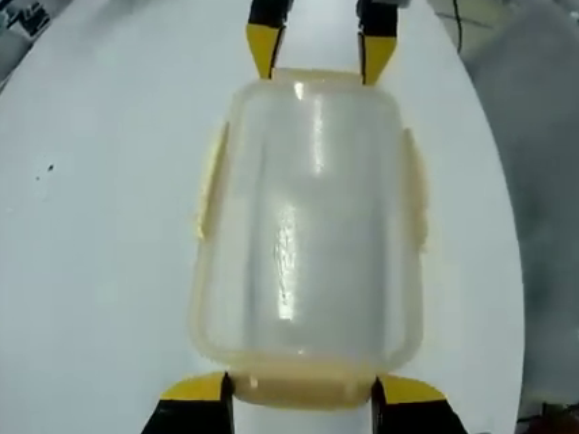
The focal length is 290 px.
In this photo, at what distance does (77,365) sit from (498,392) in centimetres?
43.2

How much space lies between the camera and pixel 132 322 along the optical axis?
233 millimetres

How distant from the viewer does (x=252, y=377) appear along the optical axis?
0.105 m

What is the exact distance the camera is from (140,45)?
386mm

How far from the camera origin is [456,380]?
7.39 inches

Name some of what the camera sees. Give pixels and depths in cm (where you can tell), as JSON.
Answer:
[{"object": "yellow side latches", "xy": [209, 181]}, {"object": "clear plastic food container", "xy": [308, 227]}, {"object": "white counter", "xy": [86, 227], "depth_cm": 27.3}]

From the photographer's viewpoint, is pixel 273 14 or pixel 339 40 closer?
pixel 273 14

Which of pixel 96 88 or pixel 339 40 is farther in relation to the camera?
pixel 96 88

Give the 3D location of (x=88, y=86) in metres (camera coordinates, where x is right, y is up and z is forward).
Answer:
(-0.347, 0.234, 0.371)

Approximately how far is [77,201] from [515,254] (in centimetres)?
49.4

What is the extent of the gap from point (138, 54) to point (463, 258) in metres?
0.530

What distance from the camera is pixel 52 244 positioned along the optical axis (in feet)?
0.897

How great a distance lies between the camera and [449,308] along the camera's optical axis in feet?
0.690

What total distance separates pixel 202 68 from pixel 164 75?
59mm

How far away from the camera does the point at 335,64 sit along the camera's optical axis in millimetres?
312

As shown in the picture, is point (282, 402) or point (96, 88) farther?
point (96, 88)

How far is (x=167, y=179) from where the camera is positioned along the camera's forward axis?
0.279 metres

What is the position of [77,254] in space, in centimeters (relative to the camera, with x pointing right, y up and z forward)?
(-24.4, -3.7, 26.4)
